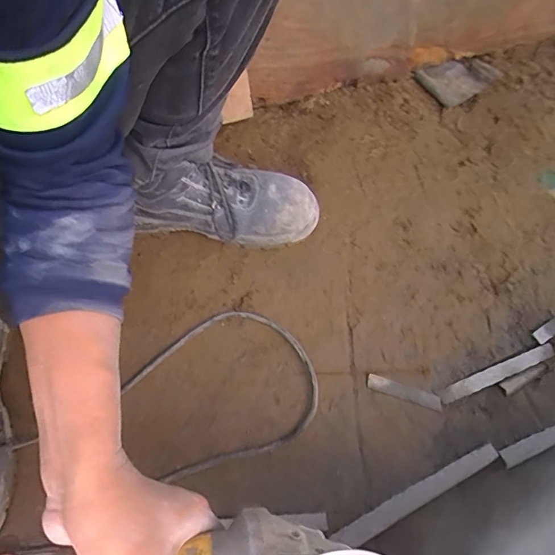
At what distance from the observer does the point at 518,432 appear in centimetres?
50.7

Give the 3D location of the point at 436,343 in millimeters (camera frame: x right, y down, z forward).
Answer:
(210, 88, 561)

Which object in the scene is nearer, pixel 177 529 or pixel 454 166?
pixel 177 529

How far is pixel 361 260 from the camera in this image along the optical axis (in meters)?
0.612

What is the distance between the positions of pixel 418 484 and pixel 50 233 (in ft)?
1.479

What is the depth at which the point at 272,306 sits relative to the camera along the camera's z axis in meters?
0.560

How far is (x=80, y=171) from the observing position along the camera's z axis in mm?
289

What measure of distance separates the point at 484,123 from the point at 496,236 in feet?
0.760

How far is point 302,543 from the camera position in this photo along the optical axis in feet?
0.918

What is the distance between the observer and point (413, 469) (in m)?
0.486

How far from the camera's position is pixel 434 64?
0.775 metres

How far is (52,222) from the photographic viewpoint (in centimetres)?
29.6

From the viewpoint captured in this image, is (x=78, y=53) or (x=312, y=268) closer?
(x=78, y=53)

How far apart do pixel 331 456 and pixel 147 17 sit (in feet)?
1.486

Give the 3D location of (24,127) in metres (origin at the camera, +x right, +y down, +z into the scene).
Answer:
(-0.140, -0.083, 0.234)

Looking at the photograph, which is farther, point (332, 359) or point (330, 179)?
point (330, 179)

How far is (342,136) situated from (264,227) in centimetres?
25.6

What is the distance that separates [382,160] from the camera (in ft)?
2.236

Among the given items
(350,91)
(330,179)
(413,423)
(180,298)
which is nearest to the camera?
(413,423)

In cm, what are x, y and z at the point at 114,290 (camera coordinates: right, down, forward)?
(-11.8, 0.9, 30.6)

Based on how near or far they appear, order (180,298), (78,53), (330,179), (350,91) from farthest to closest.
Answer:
(350,91), (330,179), (180,298), (78,53)

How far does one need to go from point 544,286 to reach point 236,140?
514 millimetres

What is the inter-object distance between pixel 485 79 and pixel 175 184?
0.619 meters
